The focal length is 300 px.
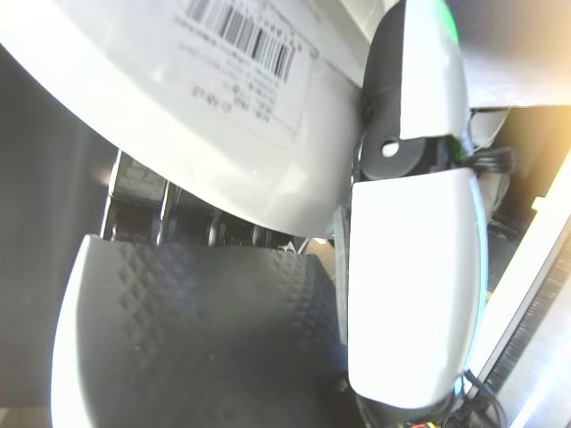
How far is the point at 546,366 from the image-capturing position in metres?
0.343

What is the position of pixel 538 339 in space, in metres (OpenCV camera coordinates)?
(0.300, 0.129, 0.355)

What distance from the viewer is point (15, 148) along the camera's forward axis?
1.970 feet

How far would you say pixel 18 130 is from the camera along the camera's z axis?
59.4 cm

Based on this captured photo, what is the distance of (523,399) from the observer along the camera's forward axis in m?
0.355

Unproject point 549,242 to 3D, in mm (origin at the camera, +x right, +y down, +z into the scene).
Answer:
(328, 10, 373)

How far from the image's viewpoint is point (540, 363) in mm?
348

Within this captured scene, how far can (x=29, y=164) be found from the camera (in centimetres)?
61.8

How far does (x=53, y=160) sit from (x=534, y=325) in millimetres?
914

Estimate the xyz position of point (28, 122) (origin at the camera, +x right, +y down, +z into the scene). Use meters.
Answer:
(-0.556, -0.235, 0.597)

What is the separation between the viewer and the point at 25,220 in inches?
25.04

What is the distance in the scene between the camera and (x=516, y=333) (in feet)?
1.234

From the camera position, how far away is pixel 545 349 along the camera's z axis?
13.67 inches
